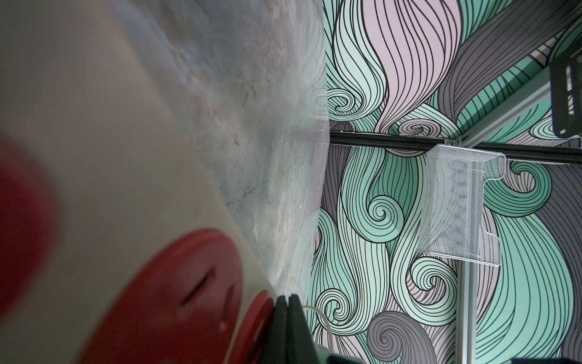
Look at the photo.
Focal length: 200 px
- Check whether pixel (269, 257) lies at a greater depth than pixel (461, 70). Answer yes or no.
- No.
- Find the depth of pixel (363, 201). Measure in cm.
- Approximately 64.3 centimeters.
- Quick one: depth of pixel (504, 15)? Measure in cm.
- Approximately 30.1 centimeters.
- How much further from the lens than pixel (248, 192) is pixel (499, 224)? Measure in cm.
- Approximately 42.2 centimeters.
